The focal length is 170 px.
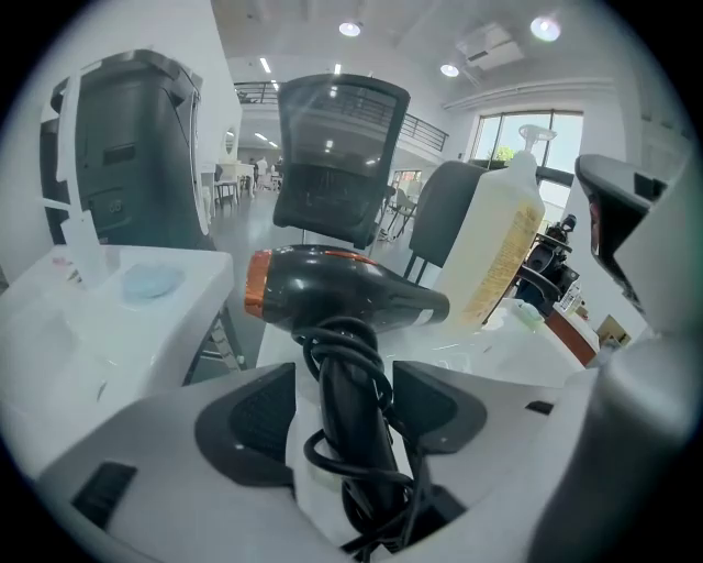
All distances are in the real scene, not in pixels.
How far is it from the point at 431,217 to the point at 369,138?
385mm

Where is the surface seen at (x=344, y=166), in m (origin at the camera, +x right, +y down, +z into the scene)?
(-0.021, -0.452, 0.571)

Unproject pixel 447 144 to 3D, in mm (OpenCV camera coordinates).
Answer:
(3391, -4767, 4251)

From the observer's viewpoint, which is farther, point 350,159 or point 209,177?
point 209,177

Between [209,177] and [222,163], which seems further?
[222,163]

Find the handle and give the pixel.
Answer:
(349, 384)

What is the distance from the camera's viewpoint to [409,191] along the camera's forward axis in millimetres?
5900

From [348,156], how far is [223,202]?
315.0cm

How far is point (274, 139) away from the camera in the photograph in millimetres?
3816

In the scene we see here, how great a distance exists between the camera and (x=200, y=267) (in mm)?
175

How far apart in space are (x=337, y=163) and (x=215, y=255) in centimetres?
58.1

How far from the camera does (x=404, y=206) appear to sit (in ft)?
8.150

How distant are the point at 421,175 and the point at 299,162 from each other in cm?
661.0

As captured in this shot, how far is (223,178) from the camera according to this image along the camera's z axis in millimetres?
2196

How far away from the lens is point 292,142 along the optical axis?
0.527 meters

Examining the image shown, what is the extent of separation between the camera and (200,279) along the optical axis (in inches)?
6.31

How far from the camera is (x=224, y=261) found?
0.198 metres

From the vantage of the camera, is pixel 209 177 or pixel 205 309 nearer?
pixel 205 309
